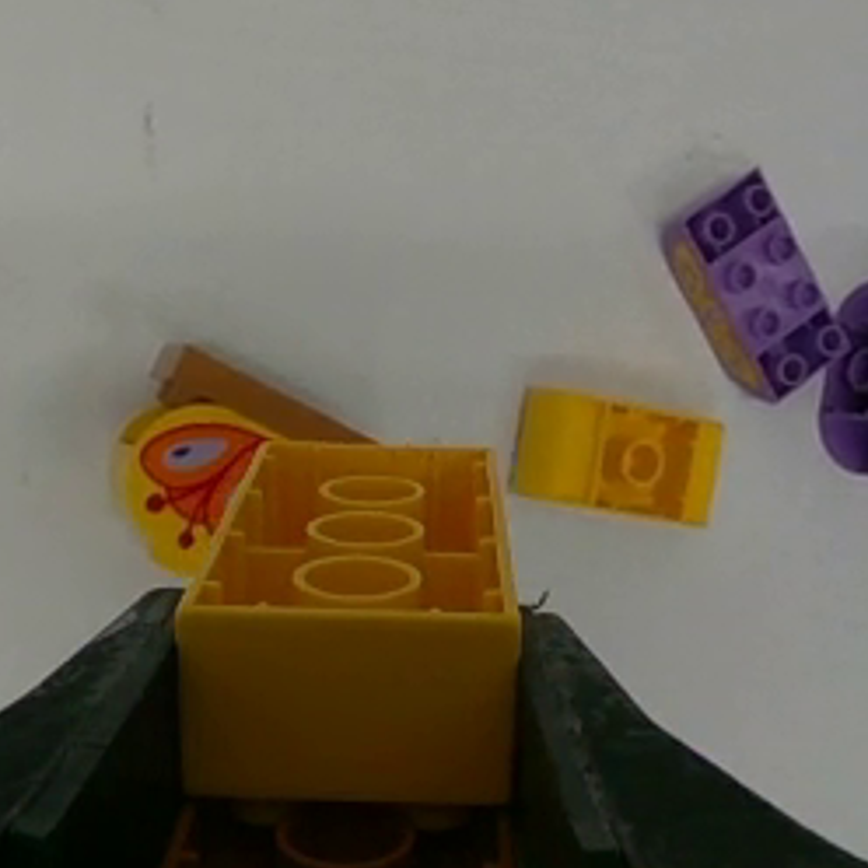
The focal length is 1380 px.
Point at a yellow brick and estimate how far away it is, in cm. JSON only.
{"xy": [348, 631], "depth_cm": 12.8}
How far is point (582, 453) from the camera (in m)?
0.387
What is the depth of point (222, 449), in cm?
33.9
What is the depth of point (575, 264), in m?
0.401
